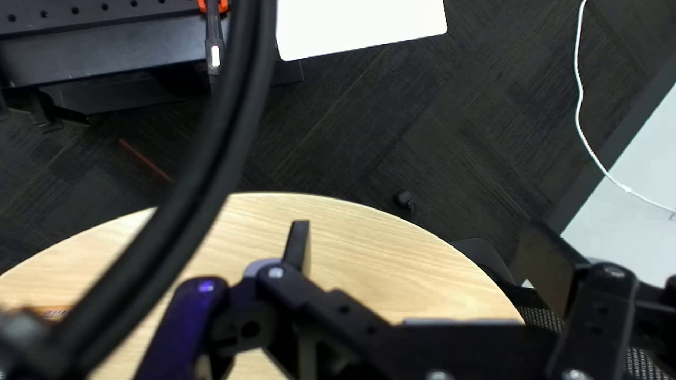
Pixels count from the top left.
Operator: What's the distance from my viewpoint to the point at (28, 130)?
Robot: ~101 cm
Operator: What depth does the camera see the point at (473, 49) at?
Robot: ~131 cm
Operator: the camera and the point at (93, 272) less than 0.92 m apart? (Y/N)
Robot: Y
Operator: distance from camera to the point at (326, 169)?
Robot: ~123 cm
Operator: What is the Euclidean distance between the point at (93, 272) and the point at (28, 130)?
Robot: ~84 cm
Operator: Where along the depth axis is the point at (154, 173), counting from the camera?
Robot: ~110 cm
